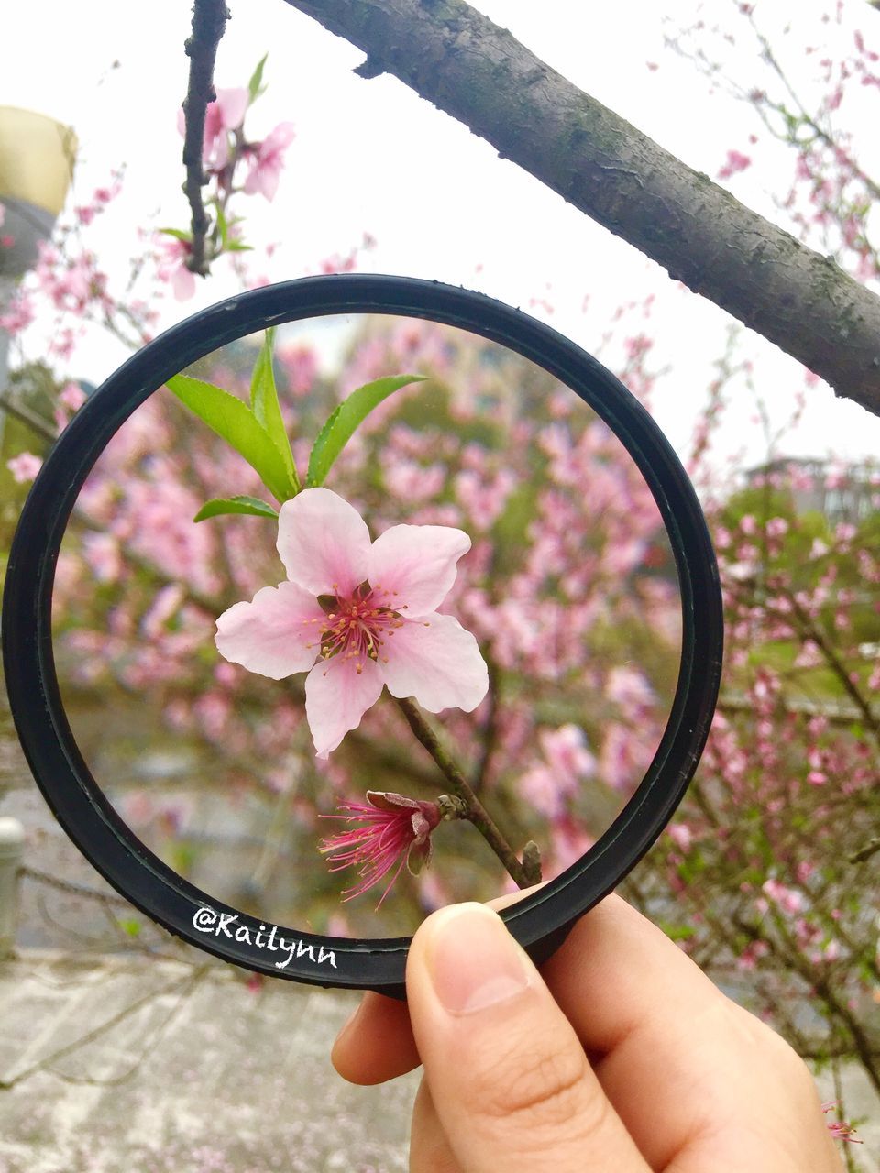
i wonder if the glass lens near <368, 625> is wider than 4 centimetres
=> Yes.
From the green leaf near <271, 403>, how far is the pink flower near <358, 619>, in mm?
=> Best guess: 29 millimetres.
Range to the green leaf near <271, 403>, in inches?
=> It's 5.1 inches away.
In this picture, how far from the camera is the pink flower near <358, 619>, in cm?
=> It's about 13.2 centimetres away.
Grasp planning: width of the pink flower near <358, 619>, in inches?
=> That'd be about 1.2 inches.
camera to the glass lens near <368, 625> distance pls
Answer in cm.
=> It's about 13.1 centimetres away.
